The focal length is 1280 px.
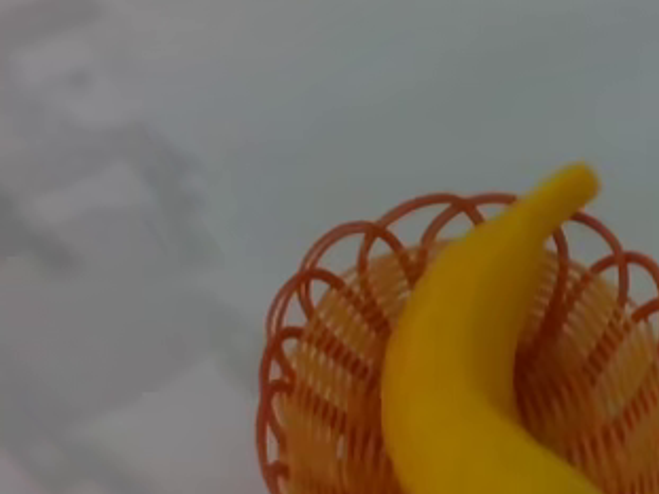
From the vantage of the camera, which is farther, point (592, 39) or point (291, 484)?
point (592, 39)

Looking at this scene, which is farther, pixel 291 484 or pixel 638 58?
pixel 638 58

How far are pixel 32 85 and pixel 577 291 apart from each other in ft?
1.002

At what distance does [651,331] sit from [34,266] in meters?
0.228

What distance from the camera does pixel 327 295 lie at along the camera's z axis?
0.396 m

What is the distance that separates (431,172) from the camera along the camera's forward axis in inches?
20.13

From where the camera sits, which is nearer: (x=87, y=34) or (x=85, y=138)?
(x=85, y=138)

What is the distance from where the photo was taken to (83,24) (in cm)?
65.2

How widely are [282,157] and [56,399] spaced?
0.512 feet

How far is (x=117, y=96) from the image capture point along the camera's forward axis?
58.5 cm

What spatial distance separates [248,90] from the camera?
0.582 meters

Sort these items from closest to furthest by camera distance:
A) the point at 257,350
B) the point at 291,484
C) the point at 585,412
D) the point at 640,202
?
1. the point at 291,484
2. the point at 585,412
3. the point at 257,350
4. the point at 640,202

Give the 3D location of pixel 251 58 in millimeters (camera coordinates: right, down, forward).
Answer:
(-37, -89, 609)

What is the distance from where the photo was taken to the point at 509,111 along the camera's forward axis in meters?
0.547

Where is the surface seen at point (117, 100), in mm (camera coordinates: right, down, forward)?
(-94, -65, 582)

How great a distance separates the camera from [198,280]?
1.522ft

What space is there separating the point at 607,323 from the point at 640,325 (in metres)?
0.011

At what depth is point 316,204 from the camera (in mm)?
499

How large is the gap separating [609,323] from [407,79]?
220mm

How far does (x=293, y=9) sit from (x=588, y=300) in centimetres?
30.6

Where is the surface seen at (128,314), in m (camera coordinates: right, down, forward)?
(-0.069, 0.023, 0.451)

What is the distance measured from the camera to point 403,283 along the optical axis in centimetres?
41.3

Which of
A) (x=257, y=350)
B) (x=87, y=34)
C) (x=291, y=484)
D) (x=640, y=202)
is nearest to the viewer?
(x=291, y=484)
